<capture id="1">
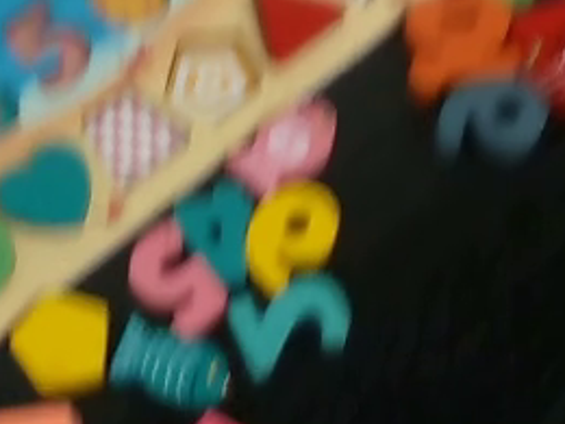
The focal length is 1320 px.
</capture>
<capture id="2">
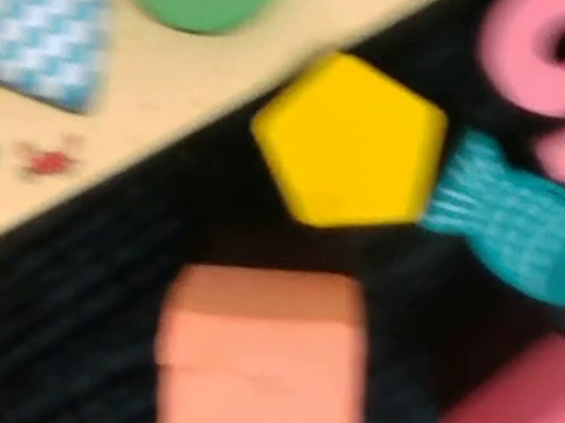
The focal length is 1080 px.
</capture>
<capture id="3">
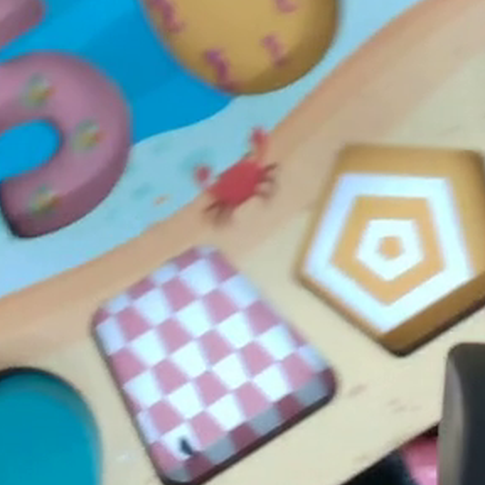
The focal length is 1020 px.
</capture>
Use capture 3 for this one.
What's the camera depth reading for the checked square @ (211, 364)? Close to 17.9 cm.
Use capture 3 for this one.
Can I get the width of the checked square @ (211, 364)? Around 3.0 cm, I'd say.
